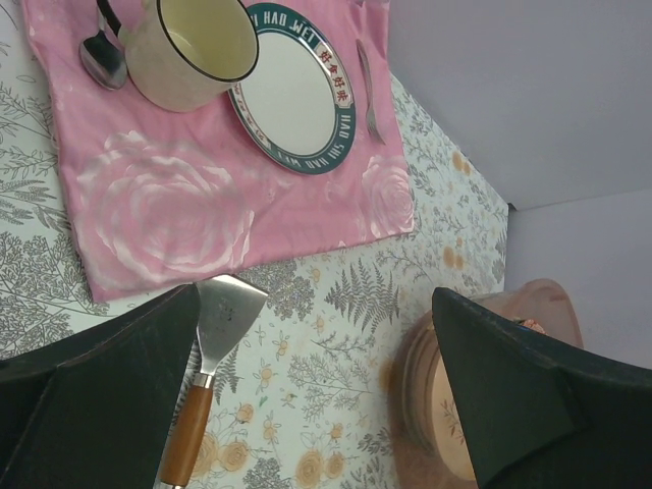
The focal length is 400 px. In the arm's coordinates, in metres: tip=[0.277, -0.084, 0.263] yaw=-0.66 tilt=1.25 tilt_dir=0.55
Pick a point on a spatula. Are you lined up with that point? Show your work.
Spatula: pixel (231, 303)
Going straight down, the gripper lands at: (99, 315)
Gap right in the picture ≈ 0.120 m
Gap up in the picture ≈ 0.017 m
Picture right, in the arm's axes = (cos(yaw), sin(yaw)) = (cos(-0.66), sin(-0.66)) = (0.790, -0.613)
Picture up, in the arm's axes = (-sin(yaw), cos(yaw)) = (0.613, 0.790)
Move = gap right × picture right + gap up × picture up = 0.120 × (0.790, -0.613) + 0.017 × (0.613, 0.790) = (0.105, -0.060) m
Goal = tip + move = (0.277, -0.084) + (0.105, -0.060) = (0.382, -0.144) m
Distance to move = √(0.105² + (-0.060)²) = 0.121 m
Lined up (within 0.02 m)? 0.121 ≥ 0.02, so no
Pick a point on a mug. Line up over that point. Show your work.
Mug: pixel (186, 65)
Going straight down, the gripper lands at: (99, 315)
Gap right in the picture ≈ 0.013 m
Gap up in the picture ≈ 0.185 m
Picture right, in the arm's axes = (cos(yaw), sin(yaw)) = (cos(-0.66), sin(-0.66)) = (0.790, -0.613)
Picture up, in the arm's axes = (-sin(yaw), cos(yaw)) = (0.613, 0.790)
Move = gap right × picture right + gap up × picture up = 0.013 × (0.790, -0.613) + 0.185 × (0.613, 0.790) = (0.124, 0.138) m
Goal = tip + move = (0.277, -0.084) + (0.124, 0.138) = (0.401, 0.054) m
Distance to move = √(0.124² + 0.138²) = 0.186 m
Already lined up (within 0.02 m)? 0.186 ≥ 0.02, so no
